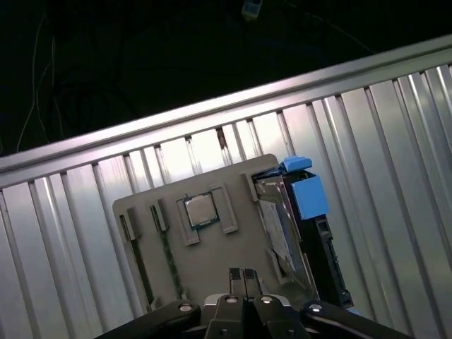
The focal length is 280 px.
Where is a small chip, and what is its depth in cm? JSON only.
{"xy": [201, 212], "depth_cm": 32.6}
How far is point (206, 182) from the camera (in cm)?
33.6
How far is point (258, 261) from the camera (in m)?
0.33
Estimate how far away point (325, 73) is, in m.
0.35
